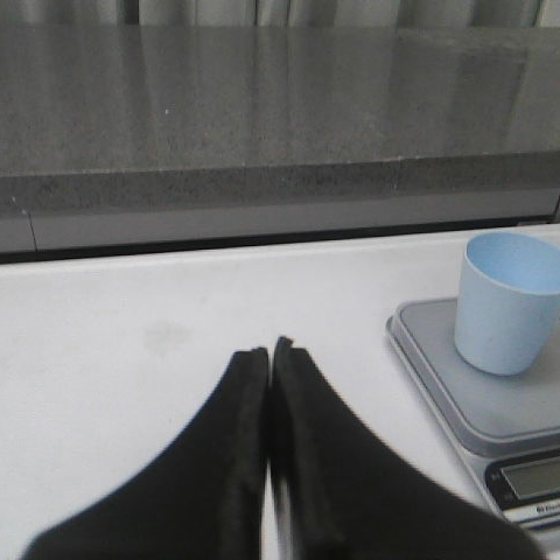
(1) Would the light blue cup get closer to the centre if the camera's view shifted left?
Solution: no
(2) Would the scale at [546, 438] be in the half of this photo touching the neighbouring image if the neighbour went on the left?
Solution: no
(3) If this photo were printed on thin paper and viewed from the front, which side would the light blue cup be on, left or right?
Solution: right
